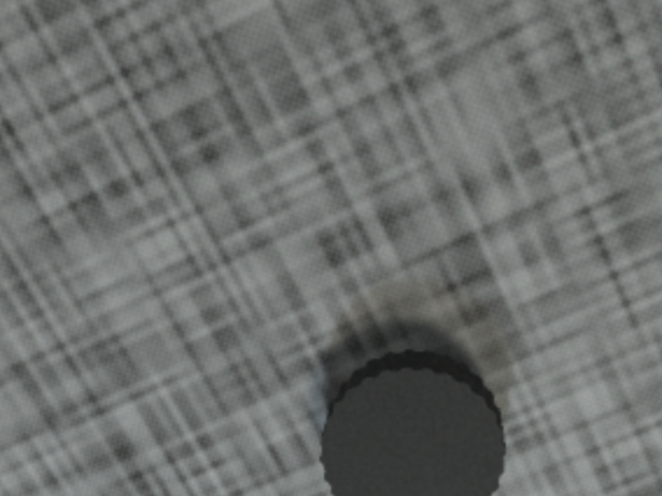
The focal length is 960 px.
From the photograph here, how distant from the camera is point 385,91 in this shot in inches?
11.25

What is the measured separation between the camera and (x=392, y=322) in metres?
0.301

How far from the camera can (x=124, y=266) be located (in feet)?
1.009

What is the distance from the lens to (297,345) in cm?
30.6

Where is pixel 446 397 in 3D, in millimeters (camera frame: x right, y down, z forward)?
(35, 45, 286)

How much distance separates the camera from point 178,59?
0.956 feet

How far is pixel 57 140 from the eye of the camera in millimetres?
301

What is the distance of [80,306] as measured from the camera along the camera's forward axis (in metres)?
0.312

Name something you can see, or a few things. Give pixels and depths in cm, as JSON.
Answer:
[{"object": "cap", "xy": [413, 443], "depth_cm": 29.0}]

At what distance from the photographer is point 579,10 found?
0.898ft
